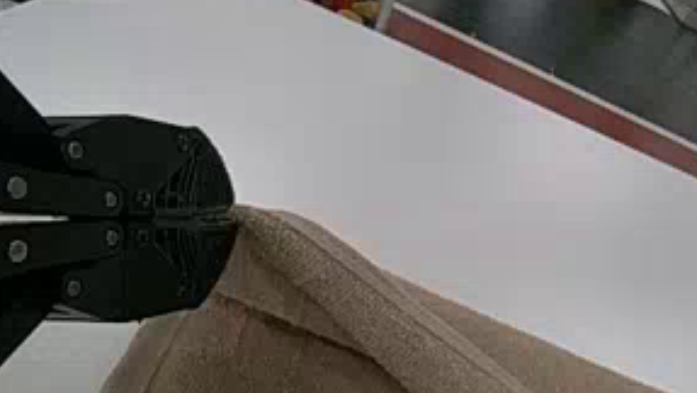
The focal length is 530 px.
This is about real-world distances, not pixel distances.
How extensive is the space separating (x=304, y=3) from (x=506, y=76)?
7.833ft

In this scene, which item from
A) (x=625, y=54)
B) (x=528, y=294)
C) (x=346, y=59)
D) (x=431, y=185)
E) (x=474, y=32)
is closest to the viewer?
(x=528, y=294)

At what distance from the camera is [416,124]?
1.482 ft

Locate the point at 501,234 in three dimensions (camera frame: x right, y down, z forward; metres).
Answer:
(0.113, 0.028, 0.375)

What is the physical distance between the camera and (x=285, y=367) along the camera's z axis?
0.768 feet

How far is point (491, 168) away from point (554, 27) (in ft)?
12.547

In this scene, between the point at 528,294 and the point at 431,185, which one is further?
the point at 431,185

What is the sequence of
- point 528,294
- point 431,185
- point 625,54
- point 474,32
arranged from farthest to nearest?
point 625,54, point 474,32, point 431,185, point 528,294

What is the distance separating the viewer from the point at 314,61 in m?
0.475

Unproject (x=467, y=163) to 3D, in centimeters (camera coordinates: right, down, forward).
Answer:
(10.0, -2.7, 43.1)

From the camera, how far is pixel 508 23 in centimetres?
352.3

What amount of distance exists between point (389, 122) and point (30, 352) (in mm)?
296

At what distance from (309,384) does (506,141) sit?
326 millimetres

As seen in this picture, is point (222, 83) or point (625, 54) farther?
point (625, 54)

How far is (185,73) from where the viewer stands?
0.405 m

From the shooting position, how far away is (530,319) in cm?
32.0

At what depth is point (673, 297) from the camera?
15.04 inches

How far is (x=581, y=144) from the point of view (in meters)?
0.527

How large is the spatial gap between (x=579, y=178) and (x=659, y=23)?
5.715 m

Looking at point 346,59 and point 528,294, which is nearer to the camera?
point 528,294

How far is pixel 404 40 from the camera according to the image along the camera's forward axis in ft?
8.704

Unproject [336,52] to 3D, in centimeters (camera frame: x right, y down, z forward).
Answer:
(-1.0, -13.5, 50.3)
